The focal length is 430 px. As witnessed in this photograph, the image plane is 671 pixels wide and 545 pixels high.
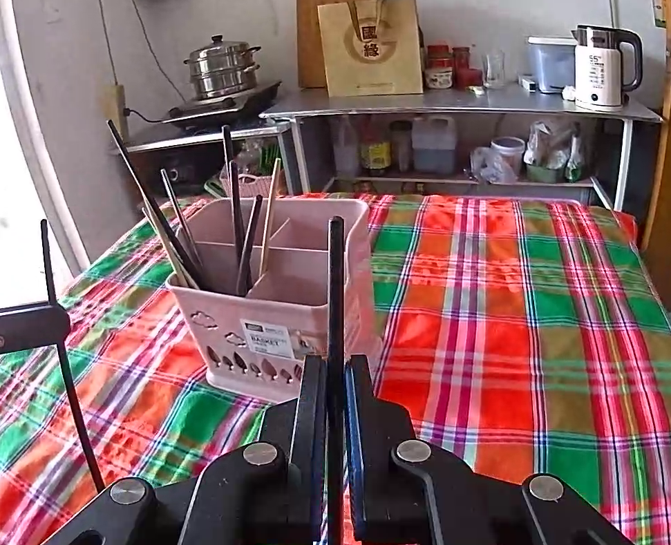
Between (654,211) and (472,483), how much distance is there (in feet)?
4.590

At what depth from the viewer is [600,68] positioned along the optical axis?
2.864ft

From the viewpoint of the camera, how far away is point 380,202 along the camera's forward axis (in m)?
0.627

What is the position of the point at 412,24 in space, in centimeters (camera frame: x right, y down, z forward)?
(23.8, -75.7, 112.9)

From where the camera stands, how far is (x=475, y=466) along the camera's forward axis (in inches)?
10.31

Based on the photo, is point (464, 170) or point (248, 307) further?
point (464, 170)

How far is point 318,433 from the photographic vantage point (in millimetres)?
87

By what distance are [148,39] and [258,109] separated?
0.655 meters

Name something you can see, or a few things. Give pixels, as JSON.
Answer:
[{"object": "dark chopstick", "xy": [335, 296]}]

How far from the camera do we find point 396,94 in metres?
1.268

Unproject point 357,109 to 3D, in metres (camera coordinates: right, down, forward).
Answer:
(0.063, -0.458, 1.137)

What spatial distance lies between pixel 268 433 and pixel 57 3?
63.78 inches

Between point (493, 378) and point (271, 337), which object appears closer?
point (271, 337)

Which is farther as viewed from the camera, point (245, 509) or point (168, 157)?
point (168, 157)

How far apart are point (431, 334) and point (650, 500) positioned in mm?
243

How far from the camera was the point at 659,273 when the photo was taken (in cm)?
115.9

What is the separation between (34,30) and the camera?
96.2 cm

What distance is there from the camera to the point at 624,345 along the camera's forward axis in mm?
322
